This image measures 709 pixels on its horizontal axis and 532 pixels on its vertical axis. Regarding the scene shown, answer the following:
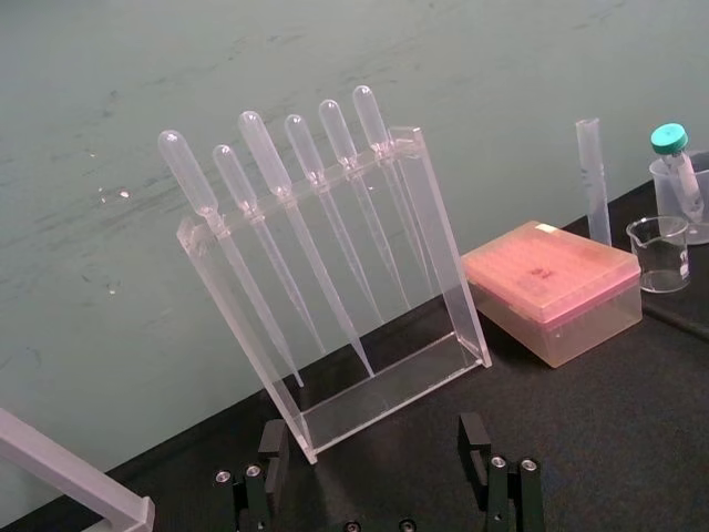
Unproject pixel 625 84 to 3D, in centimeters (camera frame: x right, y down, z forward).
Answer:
(41.0, -27.9, 66.8)

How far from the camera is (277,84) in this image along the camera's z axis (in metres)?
0.55

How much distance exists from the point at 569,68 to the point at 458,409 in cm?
56.7

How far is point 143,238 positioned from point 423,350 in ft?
1.29

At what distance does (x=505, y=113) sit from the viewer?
0.63 meters

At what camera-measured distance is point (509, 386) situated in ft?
0.99

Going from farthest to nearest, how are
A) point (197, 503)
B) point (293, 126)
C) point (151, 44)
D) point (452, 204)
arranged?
point (452, 204) → point (151, 44) → point (197, 503) → point (293, 126)

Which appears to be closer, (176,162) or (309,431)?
(176,162)

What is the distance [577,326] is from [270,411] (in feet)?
0.86

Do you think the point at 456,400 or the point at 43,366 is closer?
the point at 456,400

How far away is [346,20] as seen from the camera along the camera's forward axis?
543 millimetres

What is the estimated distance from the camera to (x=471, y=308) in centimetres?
30.5

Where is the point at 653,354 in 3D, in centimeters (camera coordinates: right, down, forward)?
(18.7, 5.6, 27.6)

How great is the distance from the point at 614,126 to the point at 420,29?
357 millimetres

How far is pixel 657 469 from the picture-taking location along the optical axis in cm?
21.4

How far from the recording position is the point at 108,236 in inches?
21.27

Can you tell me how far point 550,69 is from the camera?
0.63 metres

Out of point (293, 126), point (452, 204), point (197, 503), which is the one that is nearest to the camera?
point (293, 126)

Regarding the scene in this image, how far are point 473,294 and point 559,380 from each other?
0.09 m

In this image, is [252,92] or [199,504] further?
[252,92]

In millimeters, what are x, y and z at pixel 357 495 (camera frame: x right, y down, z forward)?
(-1, 145, 275)

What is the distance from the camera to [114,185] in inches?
20.79

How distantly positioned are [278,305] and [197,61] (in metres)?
0.32
